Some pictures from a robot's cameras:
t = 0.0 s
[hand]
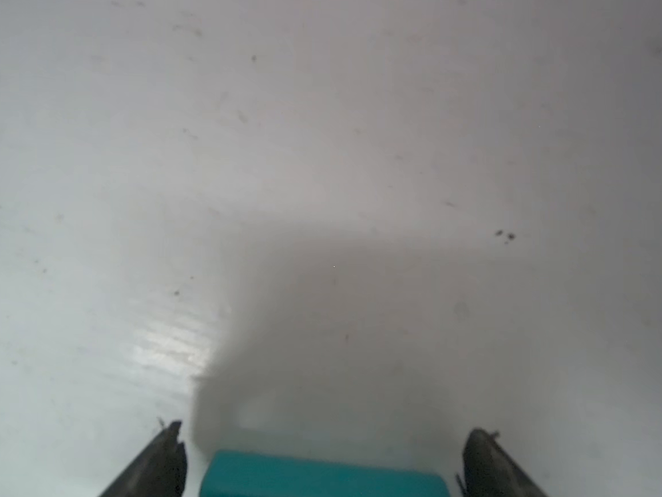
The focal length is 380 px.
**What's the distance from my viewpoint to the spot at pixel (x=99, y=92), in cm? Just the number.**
8.8

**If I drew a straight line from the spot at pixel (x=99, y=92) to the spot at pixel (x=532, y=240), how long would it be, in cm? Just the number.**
10.9

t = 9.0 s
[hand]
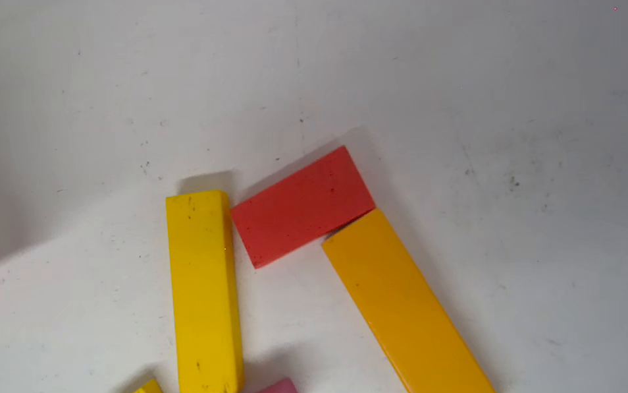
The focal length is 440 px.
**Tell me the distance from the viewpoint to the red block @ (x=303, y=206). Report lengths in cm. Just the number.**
20.7

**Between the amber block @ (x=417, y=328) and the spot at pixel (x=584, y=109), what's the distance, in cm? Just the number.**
11.1

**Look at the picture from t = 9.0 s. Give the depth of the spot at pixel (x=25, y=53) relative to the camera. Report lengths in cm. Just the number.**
24.1

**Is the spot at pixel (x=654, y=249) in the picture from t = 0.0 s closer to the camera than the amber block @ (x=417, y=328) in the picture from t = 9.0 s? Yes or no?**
yes

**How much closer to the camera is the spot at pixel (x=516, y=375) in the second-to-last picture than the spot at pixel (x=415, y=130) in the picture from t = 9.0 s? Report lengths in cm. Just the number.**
12.2

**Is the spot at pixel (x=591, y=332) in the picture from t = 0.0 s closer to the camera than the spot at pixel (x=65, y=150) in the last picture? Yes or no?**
yes

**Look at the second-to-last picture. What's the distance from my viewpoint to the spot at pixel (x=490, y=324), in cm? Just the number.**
10.0

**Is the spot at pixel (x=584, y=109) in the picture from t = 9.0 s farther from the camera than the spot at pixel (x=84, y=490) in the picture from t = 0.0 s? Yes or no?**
yes

